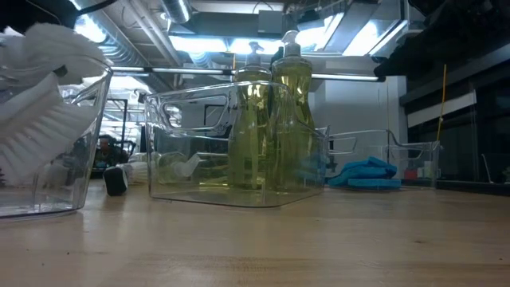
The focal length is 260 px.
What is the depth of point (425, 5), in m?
0.354
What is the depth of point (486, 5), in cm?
25.6
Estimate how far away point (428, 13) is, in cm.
36.1
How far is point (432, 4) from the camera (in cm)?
34.6
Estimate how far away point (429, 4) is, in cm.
34.9
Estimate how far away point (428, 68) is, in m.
0.399
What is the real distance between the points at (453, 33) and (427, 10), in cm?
8.6
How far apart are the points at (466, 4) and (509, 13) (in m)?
0.080
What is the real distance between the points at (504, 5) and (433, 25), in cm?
6.0
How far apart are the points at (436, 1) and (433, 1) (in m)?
0.004
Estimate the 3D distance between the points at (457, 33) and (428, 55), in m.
0.034
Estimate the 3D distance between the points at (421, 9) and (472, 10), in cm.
9.7
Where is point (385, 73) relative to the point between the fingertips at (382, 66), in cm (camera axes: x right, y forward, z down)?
1.6, 2.5, 0.3
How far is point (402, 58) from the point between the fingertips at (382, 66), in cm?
3.4
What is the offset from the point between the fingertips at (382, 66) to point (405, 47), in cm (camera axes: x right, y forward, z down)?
1.0, -3.5, -1.3
